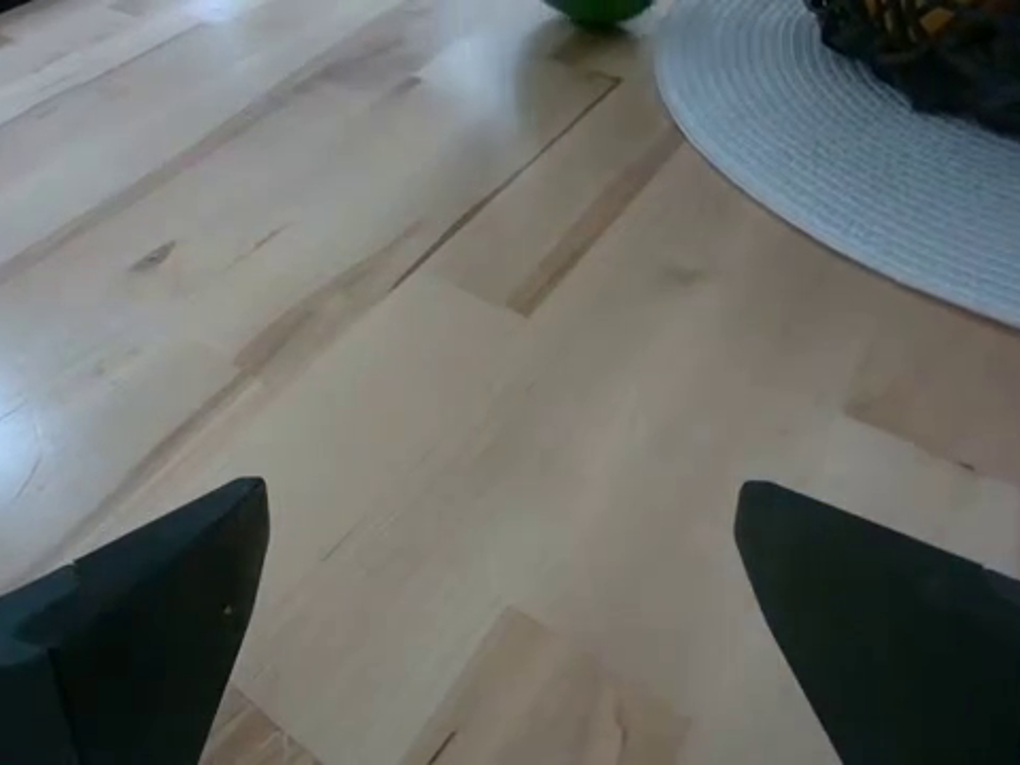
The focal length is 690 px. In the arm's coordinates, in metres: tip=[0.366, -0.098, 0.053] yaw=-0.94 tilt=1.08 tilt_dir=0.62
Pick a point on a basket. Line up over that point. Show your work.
Basket: at (1006, 62)
Spot straight below the gripper: (485, 640)
Error right in the picture: about 0.179 m
Error up in the picture: about 0.177 m
Picture right, in the arm's axes = (cos(yaw), sin(yaw)) = (cos(-0.94), sin(-0.94)) = (0.590, -0.808)
Picture up, in the arm's axes = (-sin(yaw), cos(yaw)) = (0.808, 0.590)
Move = error right * picture right + error up * picture up = 0.179 * (0.590, -0.808) + 0.177 * (0.808, 0.590) = (0.249, -0.040) m
New position = tip + move = (0.366, -0.098) + (0.249, -0.040) = (0.615, -0.138) m
Distance to move = sqrt(0.249^2 + (-0.040)^2) = 0.252 m
Already lined up (within 0.02 m)? 0.252 >= 0.02, so no
